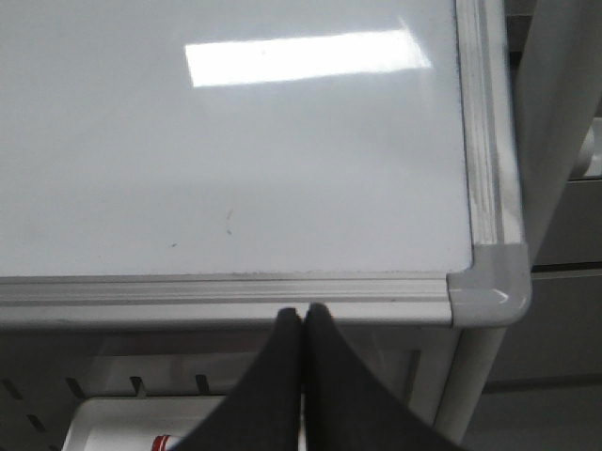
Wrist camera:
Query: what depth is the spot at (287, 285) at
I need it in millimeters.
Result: 180 mm
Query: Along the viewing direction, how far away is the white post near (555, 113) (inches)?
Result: 6.6 in
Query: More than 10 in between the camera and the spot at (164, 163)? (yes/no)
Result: no
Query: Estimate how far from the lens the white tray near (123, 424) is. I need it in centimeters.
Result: 30.4 cm
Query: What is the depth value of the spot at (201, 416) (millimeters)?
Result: 309 mm
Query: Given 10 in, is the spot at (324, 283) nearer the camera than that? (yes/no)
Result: yes
